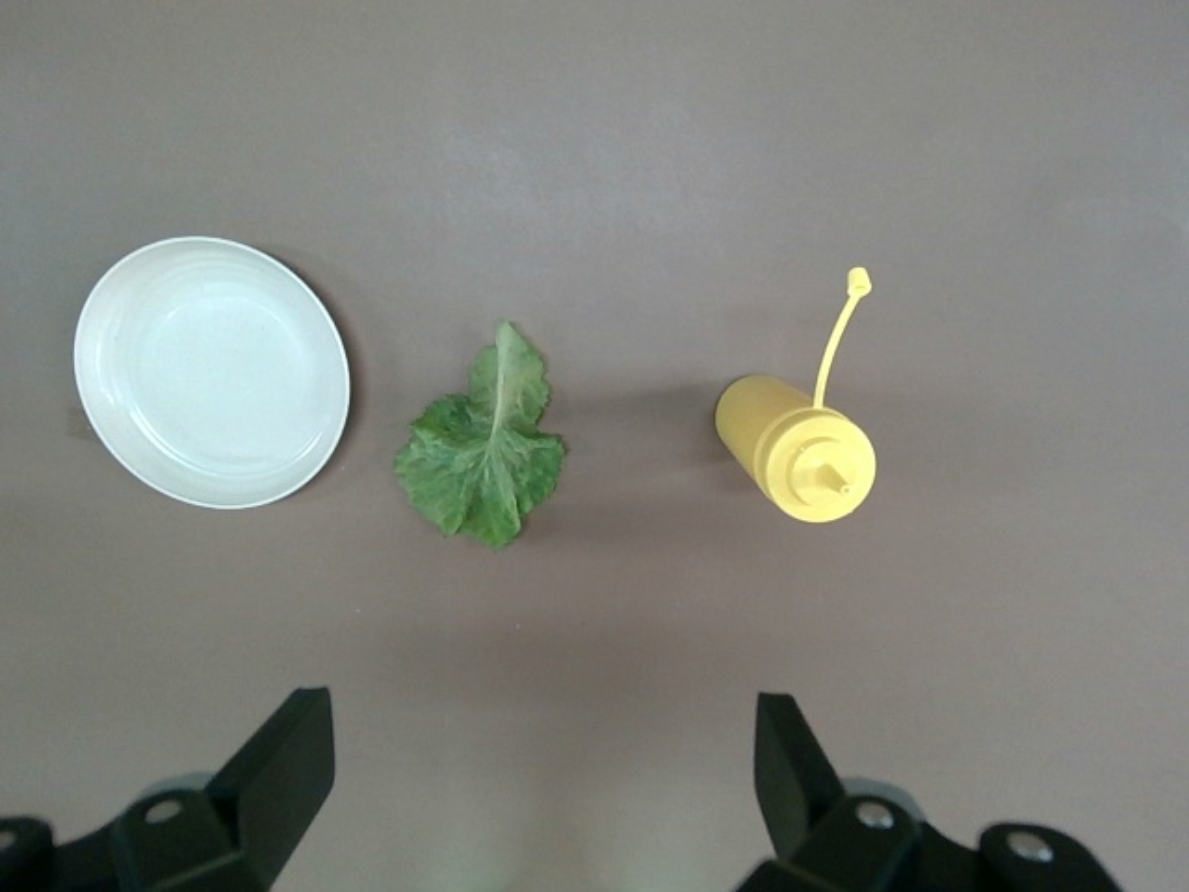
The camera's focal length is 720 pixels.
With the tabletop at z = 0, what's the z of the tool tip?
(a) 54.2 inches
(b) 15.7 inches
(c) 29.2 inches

(b) 15.7 inches

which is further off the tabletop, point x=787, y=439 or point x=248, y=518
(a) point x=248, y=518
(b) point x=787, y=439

(b) point x=787, y=439

